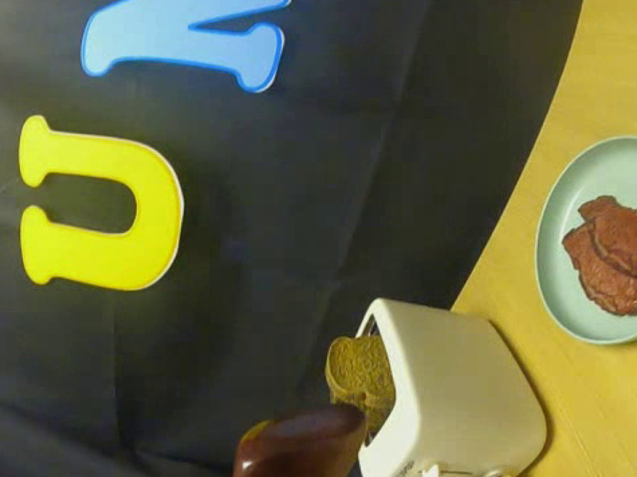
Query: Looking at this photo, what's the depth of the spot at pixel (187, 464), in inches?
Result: Somewhere near 35.8 in.
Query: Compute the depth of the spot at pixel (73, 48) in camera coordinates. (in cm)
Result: The spot at pixel (73, 48) sits about 49.6 cm away.
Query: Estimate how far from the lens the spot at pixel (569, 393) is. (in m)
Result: Roughly 0.335 m.
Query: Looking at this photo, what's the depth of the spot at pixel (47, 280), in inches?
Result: 26.1 in or so.
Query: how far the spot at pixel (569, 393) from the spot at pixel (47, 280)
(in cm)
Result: 80.9 cm
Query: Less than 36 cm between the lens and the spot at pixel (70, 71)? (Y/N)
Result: N
